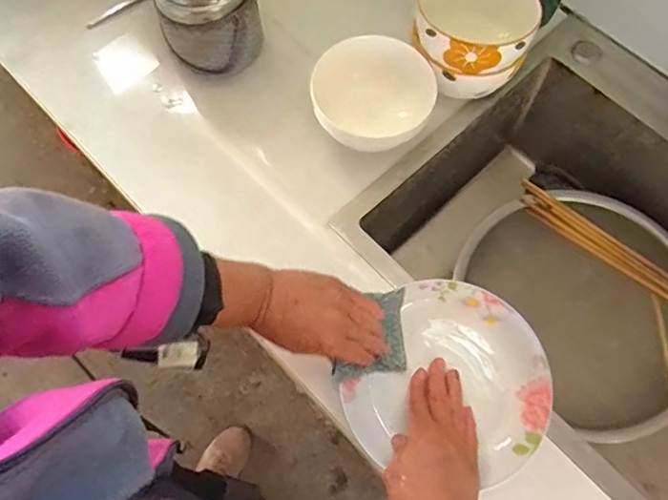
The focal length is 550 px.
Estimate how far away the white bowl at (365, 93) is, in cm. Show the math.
Edge pixels: (309, 93), (437, 93)
True size ≈ 14.5 cm
Apparent size = 437 − 309 = 128 px
Distance = focal length × true size / apparent size = 550 × 14.5 / 128 = 62.3 cm
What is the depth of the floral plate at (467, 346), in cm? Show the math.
Edge pixels: (338, 385), (552, 384)
True size ≈ 20.9 cm
Apparent size = √((552 − 338)² + (385 − 384)²) = 214 px
Distance = focal length × true size / apparent size = 550 × 20.9 / 214 = 53.7 cm
